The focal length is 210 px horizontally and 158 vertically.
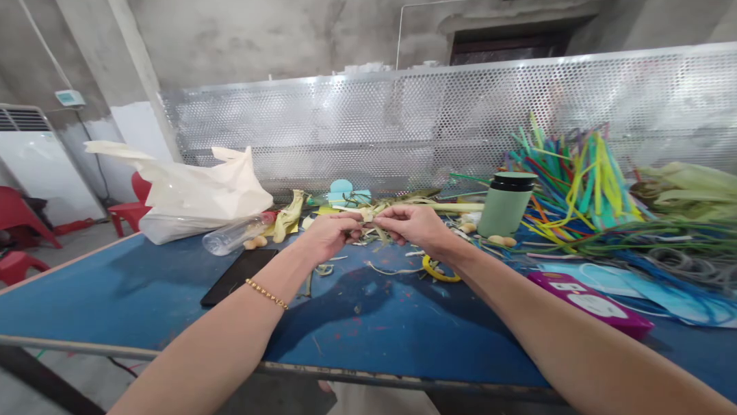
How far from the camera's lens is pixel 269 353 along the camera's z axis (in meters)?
0.219

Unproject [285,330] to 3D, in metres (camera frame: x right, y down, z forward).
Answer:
(-0.101, 0.198, 0.246)

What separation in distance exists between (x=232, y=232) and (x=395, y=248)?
36.3cm

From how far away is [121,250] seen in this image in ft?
1.295

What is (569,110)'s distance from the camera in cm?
70.8

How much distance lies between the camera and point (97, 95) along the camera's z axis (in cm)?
160.8

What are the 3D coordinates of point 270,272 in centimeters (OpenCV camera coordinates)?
(-12.0, 10.6, 24.4)

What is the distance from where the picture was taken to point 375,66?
75.94 inches

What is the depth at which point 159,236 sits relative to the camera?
420mm

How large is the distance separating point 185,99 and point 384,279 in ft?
2.790

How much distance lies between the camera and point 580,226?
60.3cm

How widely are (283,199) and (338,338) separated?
62.7cm

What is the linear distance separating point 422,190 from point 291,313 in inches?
24.02

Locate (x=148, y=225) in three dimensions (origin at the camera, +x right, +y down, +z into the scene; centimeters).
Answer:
(-51.8, 5.8, 41.2)

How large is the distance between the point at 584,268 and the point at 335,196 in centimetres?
54.8

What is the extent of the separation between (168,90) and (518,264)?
3.442ft

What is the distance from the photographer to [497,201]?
0.509 m

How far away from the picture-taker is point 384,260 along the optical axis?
419 mm
